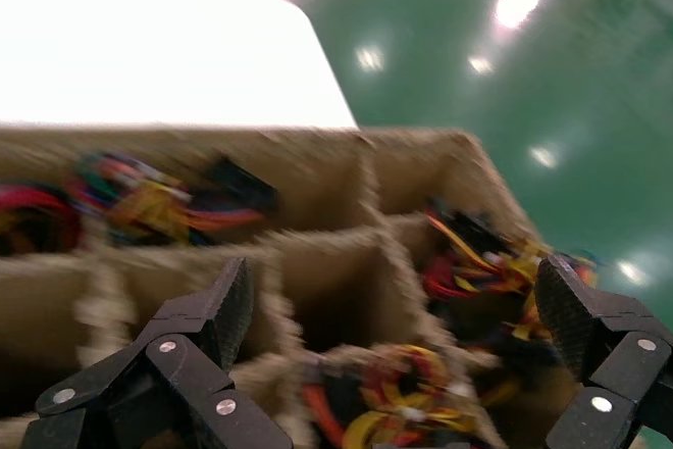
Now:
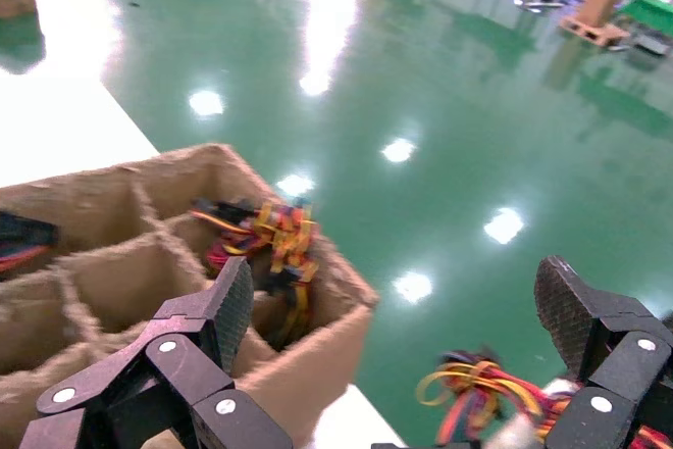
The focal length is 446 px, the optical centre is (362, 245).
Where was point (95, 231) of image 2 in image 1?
[302, 199]
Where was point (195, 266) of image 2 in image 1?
[415, 292]
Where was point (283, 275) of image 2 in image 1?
[534, 348]
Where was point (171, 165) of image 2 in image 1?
[408, 147]
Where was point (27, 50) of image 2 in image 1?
out of view
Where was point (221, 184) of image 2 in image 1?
[453, 183]
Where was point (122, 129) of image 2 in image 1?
[317, 74]
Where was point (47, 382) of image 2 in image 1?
hidden
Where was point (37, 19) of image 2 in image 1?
out of view
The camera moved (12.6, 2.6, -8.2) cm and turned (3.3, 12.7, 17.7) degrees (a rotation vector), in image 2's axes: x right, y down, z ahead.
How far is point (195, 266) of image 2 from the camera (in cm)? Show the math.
Same point in image 1: (415, 292)
Lens distortion: small
Without the rotation = (415, 292) rotated by (-3.3, -12.7, -17.7) degrees = (333, 314)
Disparity in x = 333 - 195 = 138 px
Pixels from centre = 333 - 362 = -29 px
Depth = (focal length * move right - pixels from centre * move ahead) / disparity = (446 * 12.6 - (-29) * (-8.2)) / 138 = (5619.6 - 237.8) / 138 = 5381.8 / 138 = 39.0 cm
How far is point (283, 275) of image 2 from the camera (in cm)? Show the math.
Same point in image 1: (534, 348)
Lens distortion: small
Without the rotation = (534, 348) rotated by (-3.3, -12.7, -17.7) degrees = (456, 328)
Disparity in x = 456 - 283 = 173 px
Pixels from centre = 456 - 362 = 94 px
Depth = (focal length * move right - pixels from centre * move ahead) / disparity = (446 * 12.6 - 94 * (-8.2)) / 173 = (5619.6 - (-770.8)) / 173 = 6390.4 / 173 = 36.9 cm
